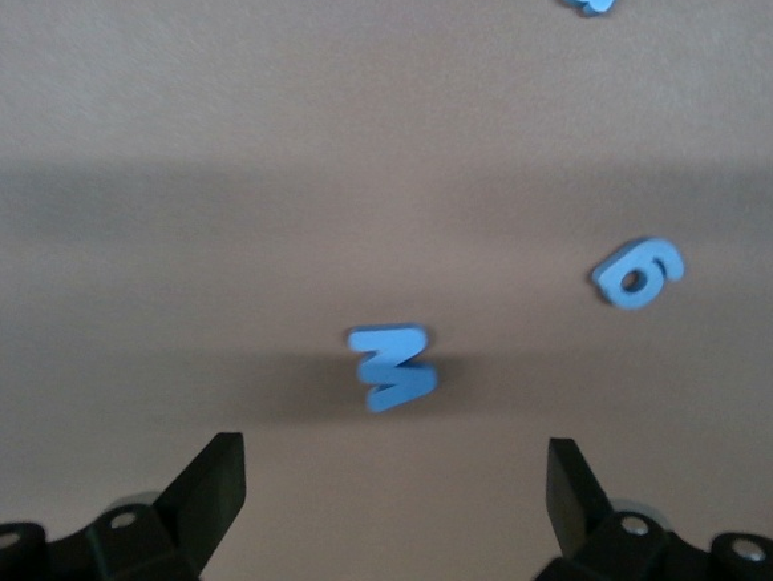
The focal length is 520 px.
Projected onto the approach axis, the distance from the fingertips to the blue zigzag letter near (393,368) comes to 5.9 cm.
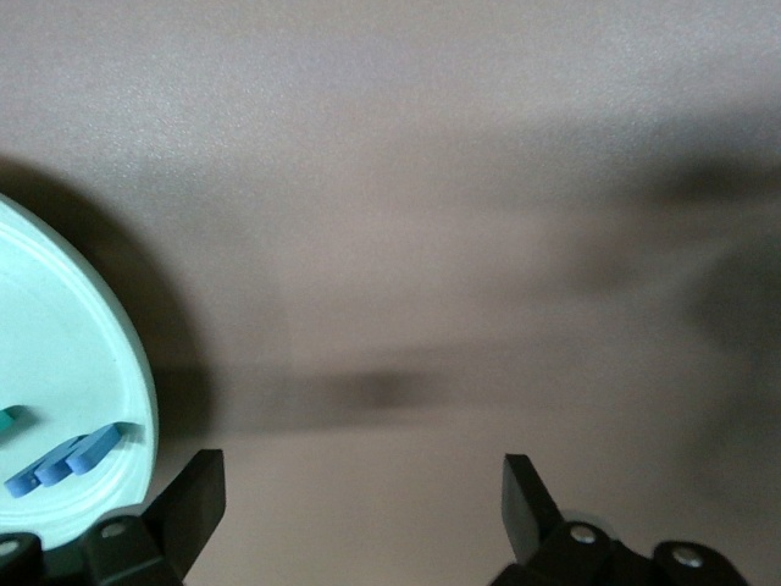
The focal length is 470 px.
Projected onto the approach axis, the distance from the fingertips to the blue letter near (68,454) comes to 3.2 cm.
